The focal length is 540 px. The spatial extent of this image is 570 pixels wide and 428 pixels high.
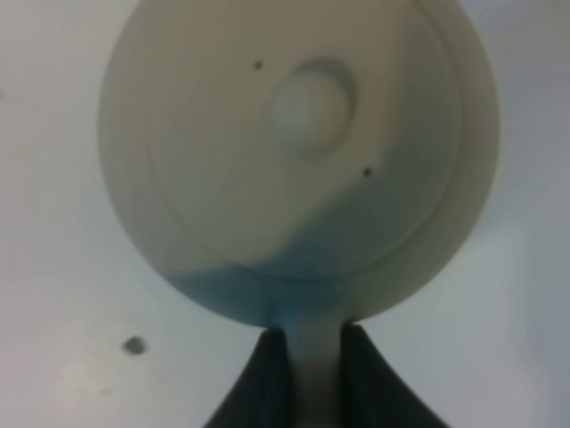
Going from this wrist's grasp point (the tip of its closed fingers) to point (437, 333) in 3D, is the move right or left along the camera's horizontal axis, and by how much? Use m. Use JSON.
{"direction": "right", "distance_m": 0.060}

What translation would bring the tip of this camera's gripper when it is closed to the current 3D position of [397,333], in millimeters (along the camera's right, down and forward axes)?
(43, 19, 104)

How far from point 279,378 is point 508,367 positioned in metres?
0.168

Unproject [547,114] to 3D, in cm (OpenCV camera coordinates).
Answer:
(10.4, -4.0, 22.0)

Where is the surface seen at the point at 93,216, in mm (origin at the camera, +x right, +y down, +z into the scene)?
(-74, 0, 210)

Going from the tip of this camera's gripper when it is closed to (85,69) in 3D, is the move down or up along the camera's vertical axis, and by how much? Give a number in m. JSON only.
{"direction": "up", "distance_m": 0.085}

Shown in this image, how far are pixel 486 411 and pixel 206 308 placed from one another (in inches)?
4.96

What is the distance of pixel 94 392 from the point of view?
217mm

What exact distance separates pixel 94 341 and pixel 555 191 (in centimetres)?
19.4

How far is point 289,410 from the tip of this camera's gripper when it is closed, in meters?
0.019

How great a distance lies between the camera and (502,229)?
0.733ft

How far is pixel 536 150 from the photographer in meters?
0.221

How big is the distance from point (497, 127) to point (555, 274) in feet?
0.218

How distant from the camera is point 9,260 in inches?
8.25

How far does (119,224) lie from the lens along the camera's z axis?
21.0 centimetres

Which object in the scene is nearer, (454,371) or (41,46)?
(41,46)

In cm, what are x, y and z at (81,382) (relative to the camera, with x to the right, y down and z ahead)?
(-8.1, 6.6, 21.6)

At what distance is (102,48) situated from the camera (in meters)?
0.205

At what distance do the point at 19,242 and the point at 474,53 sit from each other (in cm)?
18.7

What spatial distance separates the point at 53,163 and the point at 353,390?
0.160 m

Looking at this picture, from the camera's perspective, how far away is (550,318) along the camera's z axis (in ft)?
0.750

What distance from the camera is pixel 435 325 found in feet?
0.738

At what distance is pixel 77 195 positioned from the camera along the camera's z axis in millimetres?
209
